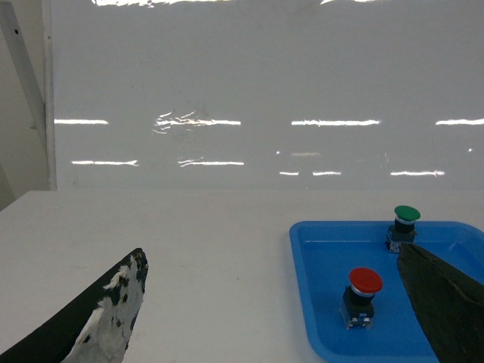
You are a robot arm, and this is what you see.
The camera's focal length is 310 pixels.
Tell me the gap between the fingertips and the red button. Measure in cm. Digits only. 30.0
